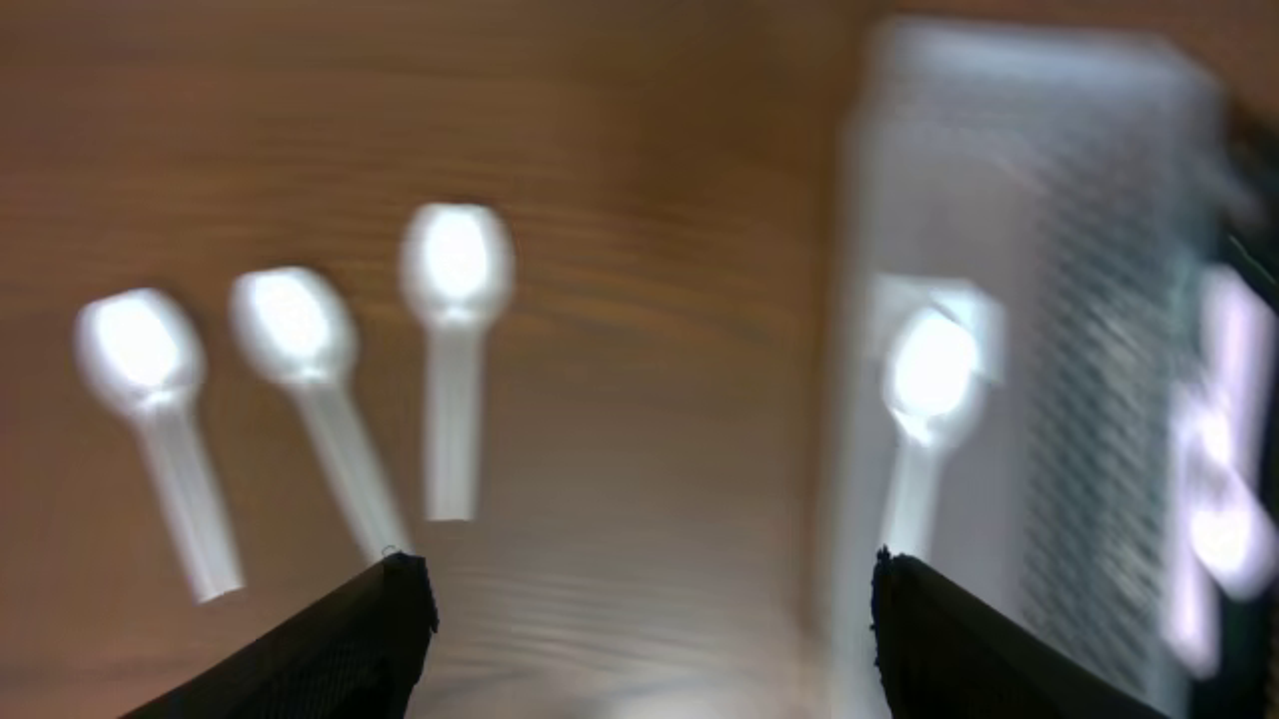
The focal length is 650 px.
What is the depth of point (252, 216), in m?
0.360
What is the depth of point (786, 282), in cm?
35.6
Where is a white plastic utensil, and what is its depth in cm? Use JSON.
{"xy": [140, 352], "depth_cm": 34.8}
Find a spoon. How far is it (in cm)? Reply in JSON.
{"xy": [294, 330], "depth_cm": 35.2}
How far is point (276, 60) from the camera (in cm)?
36.6
